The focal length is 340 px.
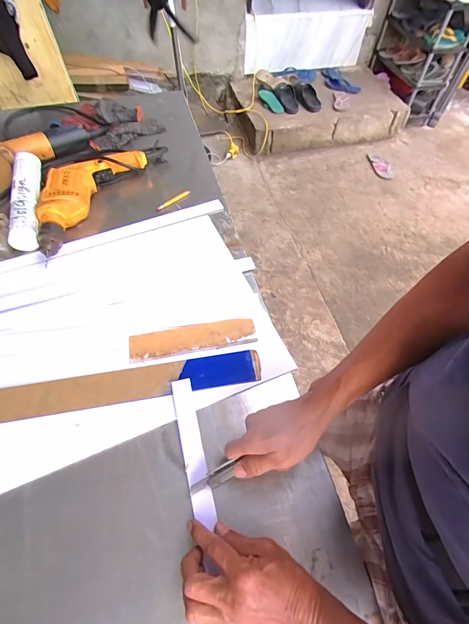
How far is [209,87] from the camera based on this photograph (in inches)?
86.71

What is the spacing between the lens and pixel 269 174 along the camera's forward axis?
1994 mm

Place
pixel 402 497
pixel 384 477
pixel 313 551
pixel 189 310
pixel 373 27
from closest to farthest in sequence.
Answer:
1. pixel 402 497
2. pixel 384 477
3. pixel 313 551
4. pixel 189 310
5. pixel 373 27

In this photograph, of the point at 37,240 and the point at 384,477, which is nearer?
the point at 384,477

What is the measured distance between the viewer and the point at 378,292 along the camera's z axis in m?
1.556

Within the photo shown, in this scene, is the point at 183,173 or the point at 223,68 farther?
the point at 223,68

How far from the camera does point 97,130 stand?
0.810 m

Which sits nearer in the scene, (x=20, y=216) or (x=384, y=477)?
(x=384, y=477)

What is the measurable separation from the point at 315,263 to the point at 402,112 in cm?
120.4

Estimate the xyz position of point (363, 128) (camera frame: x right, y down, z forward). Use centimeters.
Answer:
(78.8, -112.5, 206.3)

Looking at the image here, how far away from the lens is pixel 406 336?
1.156 ft

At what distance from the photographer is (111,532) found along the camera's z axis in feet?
1.322

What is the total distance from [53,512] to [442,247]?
1943 mm

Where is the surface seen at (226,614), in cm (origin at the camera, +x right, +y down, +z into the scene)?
(-0.8, 29.4, 32.7)

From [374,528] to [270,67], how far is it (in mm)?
2562

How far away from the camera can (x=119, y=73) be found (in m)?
1.736

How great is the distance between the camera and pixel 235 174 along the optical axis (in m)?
1.955

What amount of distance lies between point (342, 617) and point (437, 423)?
0.708 ft

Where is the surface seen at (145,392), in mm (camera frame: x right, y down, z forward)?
(-129, 116, 486)

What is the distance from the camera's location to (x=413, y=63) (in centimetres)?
215.8

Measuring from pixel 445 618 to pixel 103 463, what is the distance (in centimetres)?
38.3

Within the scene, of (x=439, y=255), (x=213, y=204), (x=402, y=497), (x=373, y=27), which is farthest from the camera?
(x=373, y=27)

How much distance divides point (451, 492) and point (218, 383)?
314mm
